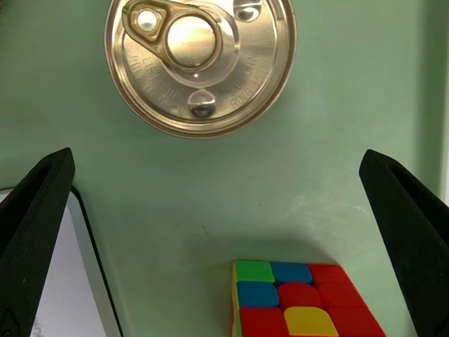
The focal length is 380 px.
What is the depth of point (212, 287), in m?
0.201
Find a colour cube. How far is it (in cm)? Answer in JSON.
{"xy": [307, 334], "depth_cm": 14.3}
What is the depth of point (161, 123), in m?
0.141
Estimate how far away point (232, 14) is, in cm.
12.9
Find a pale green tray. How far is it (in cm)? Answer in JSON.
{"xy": [248, 195], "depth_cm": 18.4}
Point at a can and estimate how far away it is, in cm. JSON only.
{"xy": [201, 21], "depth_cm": 12.9}
